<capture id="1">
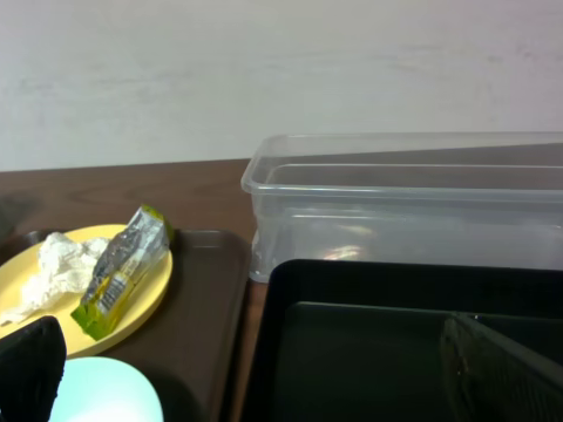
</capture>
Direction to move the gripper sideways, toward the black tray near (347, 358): right.
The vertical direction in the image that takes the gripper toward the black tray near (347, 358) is down.
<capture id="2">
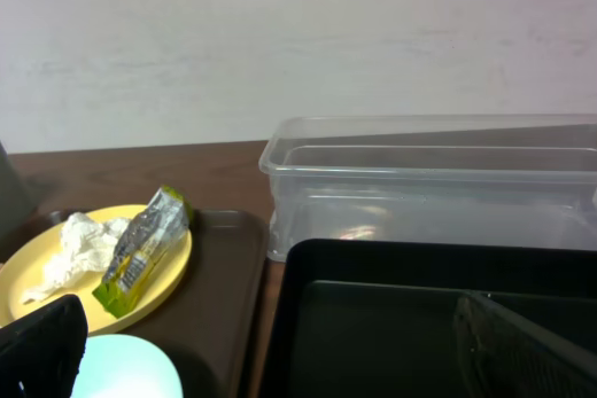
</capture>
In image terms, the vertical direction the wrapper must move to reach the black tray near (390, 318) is down.
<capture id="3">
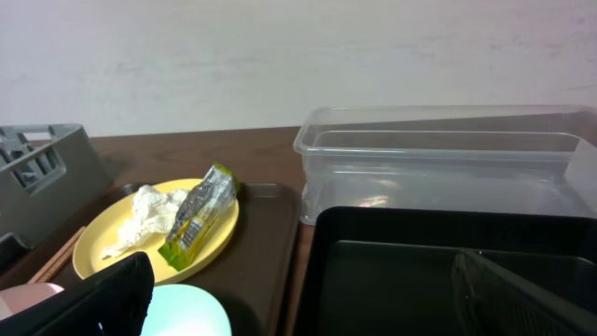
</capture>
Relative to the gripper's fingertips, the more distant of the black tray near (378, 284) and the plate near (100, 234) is the plate.
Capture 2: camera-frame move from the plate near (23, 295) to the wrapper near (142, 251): 11.3 centimeters to the right, 4.2 centimeters up and 1.0 centimeters back
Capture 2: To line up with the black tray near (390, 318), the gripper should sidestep right.
